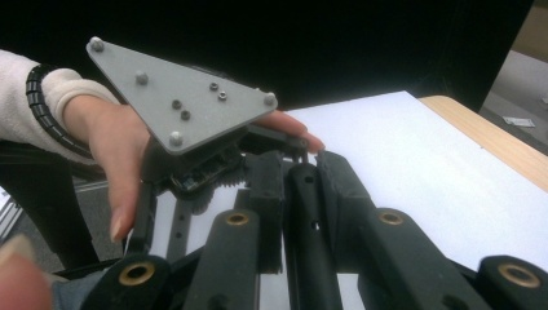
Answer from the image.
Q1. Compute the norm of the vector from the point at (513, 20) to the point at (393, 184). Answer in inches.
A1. about 46.2 inches

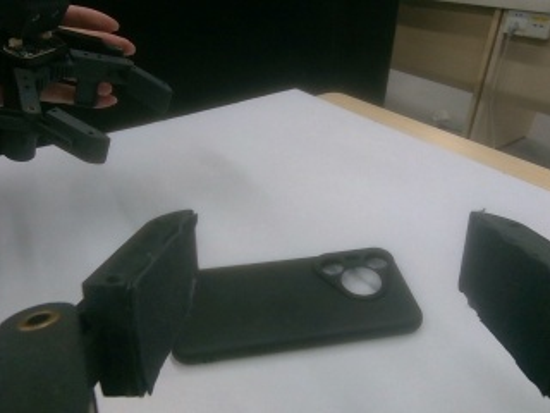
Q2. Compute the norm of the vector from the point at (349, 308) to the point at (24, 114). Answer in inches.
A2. about 9.7 inches

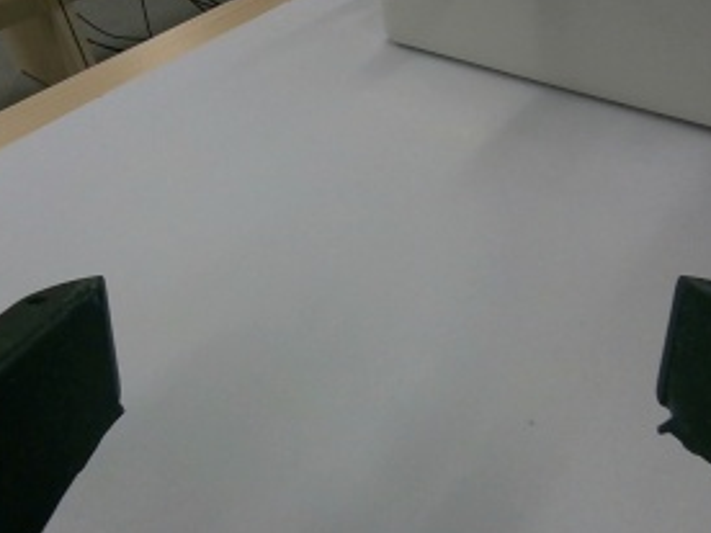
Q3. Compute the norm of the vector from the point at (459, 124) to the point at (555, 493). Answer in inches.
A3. about 8.8 inches

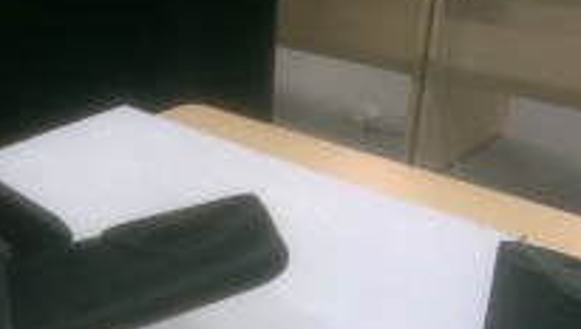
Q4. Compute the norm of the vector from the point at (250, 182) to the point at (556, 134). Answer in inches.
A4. about 80.7 inches

